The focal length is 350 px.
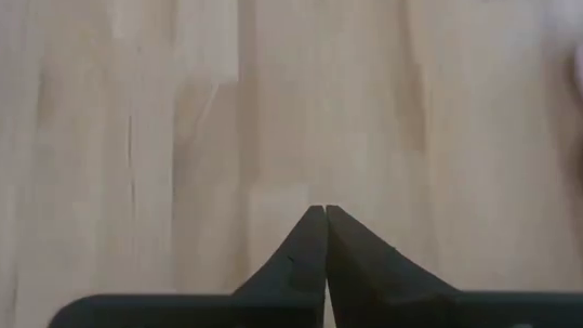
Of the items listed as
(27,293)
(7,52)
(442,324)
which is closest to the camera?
(442,324)

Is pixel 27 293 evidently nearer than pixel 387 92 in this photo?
Yes

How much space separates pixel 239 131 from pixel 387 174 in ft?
0.37

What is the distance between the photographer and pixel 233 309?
35mm

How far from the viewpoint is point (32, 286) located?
22.0 cm

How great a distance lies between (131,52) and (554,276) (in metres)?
0.35

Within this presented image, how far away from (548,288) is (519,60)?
18.1 cm

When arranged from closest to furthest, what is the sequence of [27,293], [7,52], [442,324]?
[442,324]
[27,293]
[7,52]

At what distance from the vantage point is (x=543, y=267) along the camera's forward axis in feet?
0.84

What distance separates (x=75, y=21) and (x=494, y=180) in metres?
0.34

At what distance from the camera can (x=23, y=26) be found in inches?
9.91

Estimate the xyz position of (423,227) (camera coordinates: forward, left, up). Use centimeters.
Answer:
(25.2, -9.5, -4.6)

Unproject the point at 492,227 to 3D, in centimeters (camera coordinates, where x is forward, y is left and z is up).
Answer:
(25.8, -14.9, -4.7)

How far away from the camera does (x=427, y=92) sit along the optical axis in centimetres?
27.4

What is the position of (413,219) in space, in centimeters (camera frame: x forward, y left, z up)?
(25.3, -8.8, -4.0)

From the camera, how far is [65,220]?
22.9 centimetres

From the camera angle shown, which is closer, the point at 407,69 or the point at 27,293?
the point at 27,293

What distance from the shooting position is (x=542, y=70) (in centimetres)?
28.9

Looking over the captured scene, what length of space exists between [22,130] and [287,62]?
19.0 centimetres

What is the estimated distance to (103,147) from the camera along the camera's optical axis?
0.24 m

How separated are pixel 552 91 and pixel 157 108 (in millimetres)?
315

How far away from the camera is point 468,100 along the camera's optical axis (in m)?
0.28
